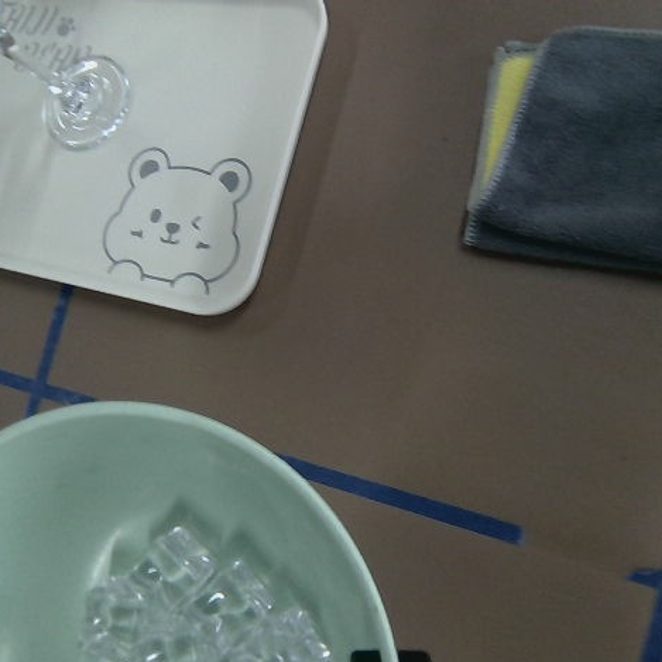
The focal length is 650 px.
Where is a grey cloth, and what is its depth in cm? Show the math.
Pixel: (616, 148)
Edges: (588, 269), (626, 30)
Apparent span = sqrt((626 - 588)**2 + (269 - 30)**2) = 242 px
Actual span ~ 13.2 cm
Depth = focal length * actual span / apparent span = 650 * 13.2 / 242 = 35.5 cm
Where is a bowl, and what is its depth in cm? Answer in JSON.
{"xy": [51, 496], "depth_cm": 18.9}
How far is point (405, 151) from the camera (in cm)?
38.7
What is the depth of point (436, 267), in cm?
37.0
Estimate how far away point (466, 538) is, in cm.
34.2
